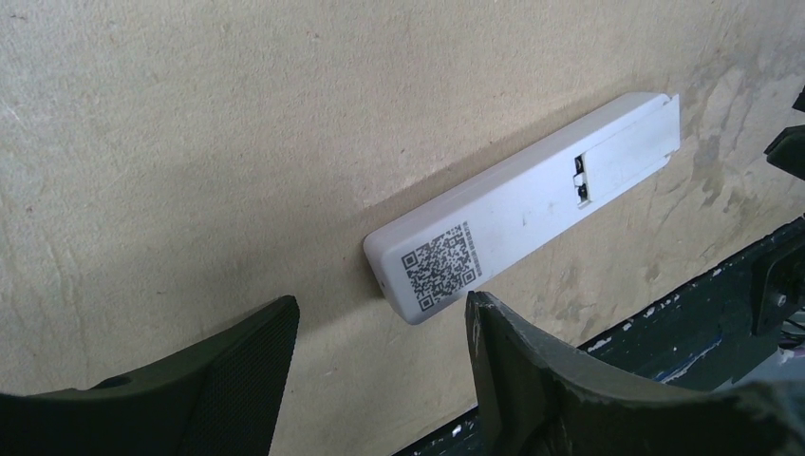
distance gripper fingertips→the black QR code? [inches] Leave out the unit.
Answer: 0.9
